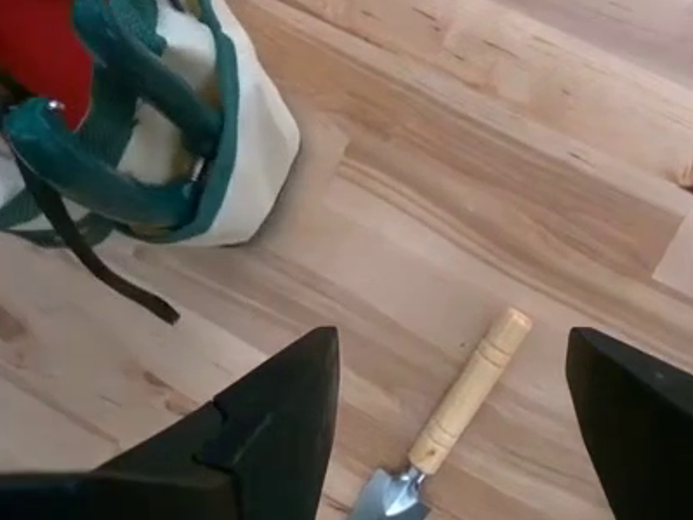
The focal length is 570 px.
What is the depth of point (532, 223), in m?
0.28
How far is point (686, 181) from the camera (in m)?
0.27
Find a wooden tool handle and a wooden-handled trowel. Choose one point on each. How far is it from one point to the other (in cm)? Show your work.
Wooden tool handle: pixel (455, 413), depth ~ 27.4 cm
Wooden-handled trowel: pixel (389, 512), depth ~ 28.3 cm
Offset in the image plane ~ 6.2 cm
Depth offset = 28.3 - 27.4 = 0.9 cm
Straight-line distance = sqrt(offset in the image plane**2 + depth offset**2) = sqrt(6.2**2 + 0.9**2) = 6.3 cm
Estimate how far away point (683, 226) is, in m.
0.27
